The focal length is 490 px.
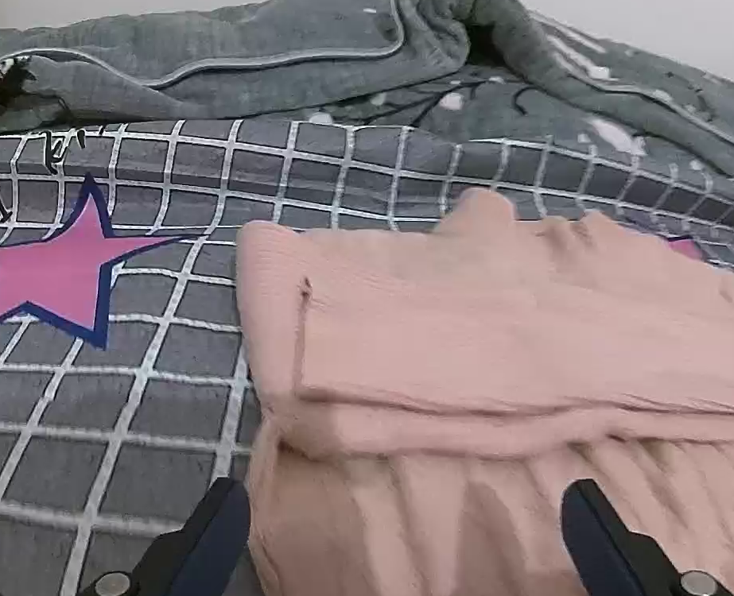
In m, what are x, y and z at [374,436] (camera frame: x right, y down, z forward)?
(0.002, 0.045, 0.156)

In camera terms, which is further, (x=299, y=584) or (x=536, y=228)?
(x=536, y=228)

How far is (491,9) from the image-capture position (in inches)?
14.75

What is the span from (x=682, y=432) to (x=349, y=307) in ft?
0.484

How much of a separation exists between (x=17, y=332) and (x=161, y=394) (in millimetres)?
106

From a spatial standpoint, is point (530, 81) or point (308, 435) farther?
point (530, 81)

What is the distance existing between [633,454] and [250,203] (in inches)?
11.66

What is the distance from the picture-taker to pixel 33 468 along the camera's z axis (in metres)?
0.142

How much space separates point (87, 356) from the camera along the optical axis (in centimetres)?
19.9

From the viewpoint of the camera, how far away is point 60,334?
21.0 centimetres

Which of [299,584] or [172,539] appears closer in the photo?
[172,539]

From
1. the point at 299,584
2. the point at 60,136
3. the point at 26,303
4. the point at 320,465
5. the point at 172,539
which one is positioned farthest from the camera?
the point at 60,136

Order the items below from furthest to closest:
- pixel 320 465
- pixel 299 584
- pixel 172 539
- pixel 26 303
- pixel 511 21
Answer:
pixel 511 21 → pixel 26 303 → pixel 320 465 → pixel 299 584 → pixel 172 539

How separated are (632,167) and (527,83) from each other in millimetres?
123

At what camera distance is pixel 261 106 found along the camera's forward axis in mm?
367

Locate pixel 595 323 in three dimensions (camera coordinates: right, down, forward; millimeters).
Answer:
(107, 10, 214)

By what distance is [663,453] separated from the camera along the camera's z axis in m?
0.154

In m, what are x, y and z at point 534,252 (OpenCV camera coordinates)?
(0.109, -0.032, 0.309)

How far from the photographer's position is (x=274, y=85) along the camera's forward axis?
0.369 metres

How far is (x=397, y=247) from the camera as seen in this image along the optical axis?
0.968 feet

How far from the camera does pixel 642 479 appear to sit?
142mm

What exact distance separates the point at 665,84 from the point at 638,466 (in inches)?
19.78

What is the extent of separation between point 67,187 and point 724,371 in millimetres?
432
